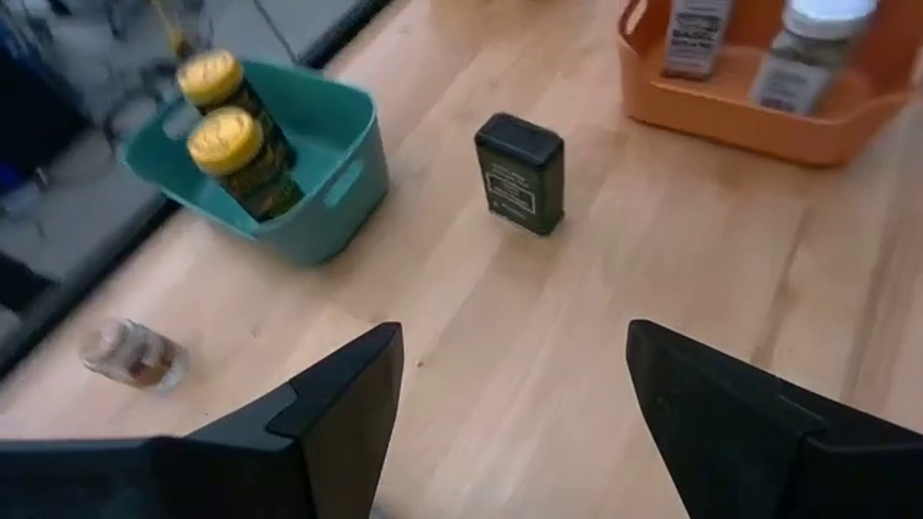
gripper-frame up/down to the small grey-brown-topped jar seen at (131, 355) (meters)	down by 0.115
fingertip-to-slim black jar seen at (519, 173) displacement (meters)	right by 0.026 / up by 0.004 / forward by 0.224
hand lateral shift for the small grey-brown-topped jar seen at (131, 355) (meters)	left by 0.244
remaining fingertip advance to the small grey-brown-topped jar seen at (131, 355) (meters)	0.184
